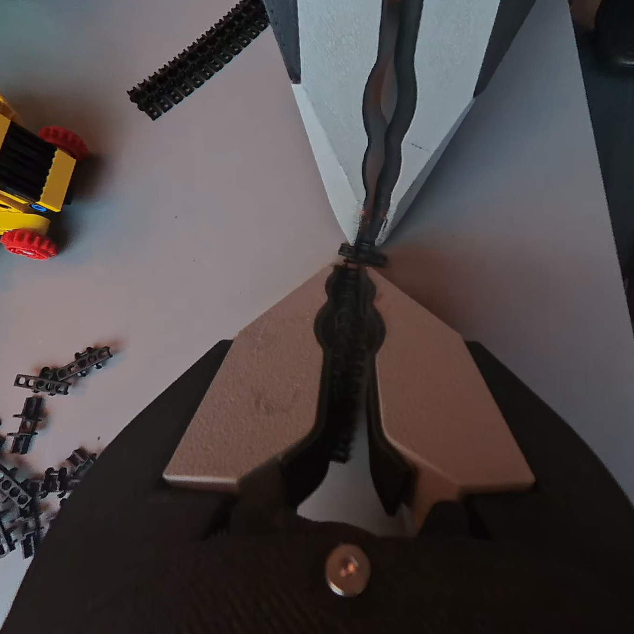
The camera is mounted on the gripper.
- How much distance separates the camera from the point at (533, 0)?
- roughly 10.6 centimetres
- Need depth of the point at (334, 325) from the camera.
- roughly 15.6 centimetres
- distance from the point at (334, 325) to the point at (168, 204)?
- roughly 9.5 centimetres
- Which sits further from the lens, the point at (313, 444) or the point at (168, 204)?
- the point at (168, 204)
- Looking at this photo, what's the depth of the point at (205, 495)?
- roughly 6.5 centimetres
- What's the depth of the point at (448, 75) in this frame?
- roughly 11.7 centimetres
- Judging from the image, how far is the point at (313, 444) from the point at (31, 504)?
- roughly 13.9 centimetres
- Give me the range from the camera to the point at (31, 504).
- roughly 15.2 centimetres
